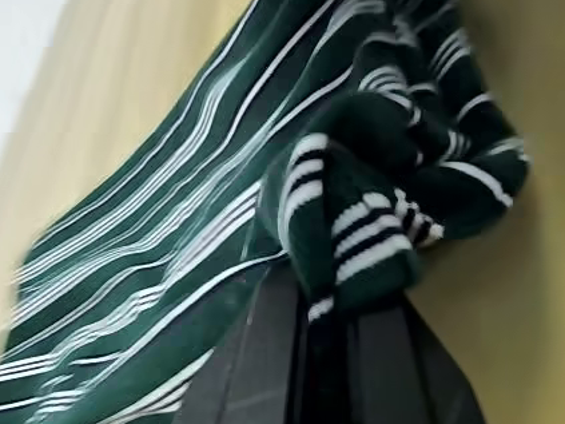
**Camera-wise, the spot at pixel (333, 48) or the bunched cloth near (369, 210), which is closer?
[1] the spot at pixel (333, 48) [2] the bunched cloth near (369, 210)**
2

**depth of the spot at pixel (172, 217) relative to the spot at pixel (461, 111), how much more
[1] 0.053 m [2] 0.104 m [3] 0.203 m**
2

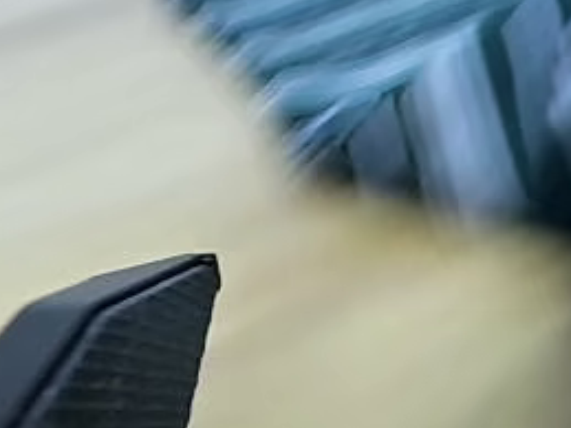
**Camera-wise, the spot at pixel (391, 47) or the spot at pixel (31, 358), which is closer?
[1] the spot at pixel (391, 47) [2] the spot at pixel (31, 358)**
2

**depth of the spot at pixel (329, 382) relative to the spot at pixel (51, 332), how much more
[1] 0.036 m [2] 0.054 m [3] 0.024 m**
2

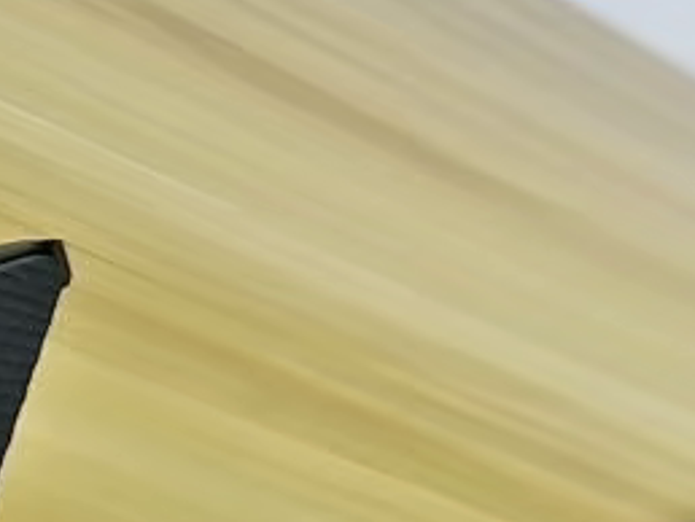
**Camera-wise, the spot at pixel (25, 256) or the spot at pixel (623, 22), which is closer?
[1] the spot at pixel (623, 22) [2] the spot at pixel (25, 256)**
2

**depth of the spot at pixel (122, 224) relative to the spot at pixel (22, 394), how much more
[1] 0.283 m [2] 0.514 m [3] 0.933 m [4] 0.156 m**
4

